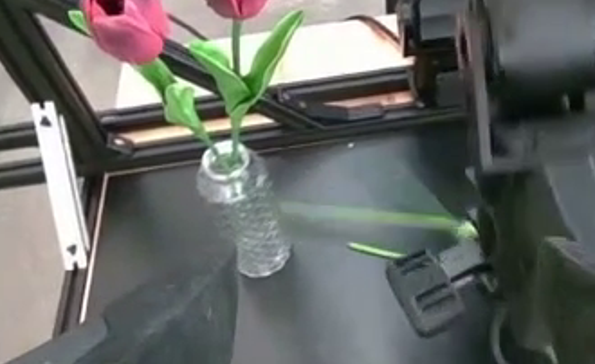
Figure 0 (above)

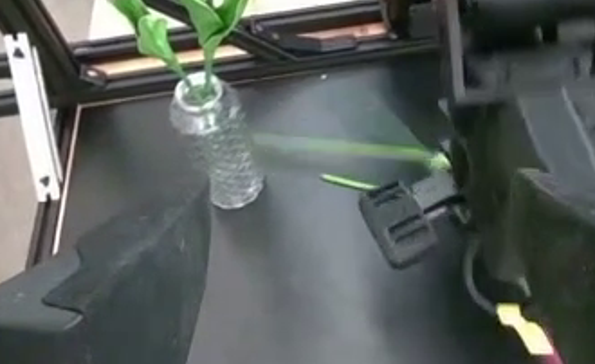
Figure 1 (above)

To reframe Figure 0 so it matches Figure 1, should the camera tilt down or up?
down
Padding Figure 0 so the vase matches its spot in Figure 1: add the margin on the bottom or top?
bottom
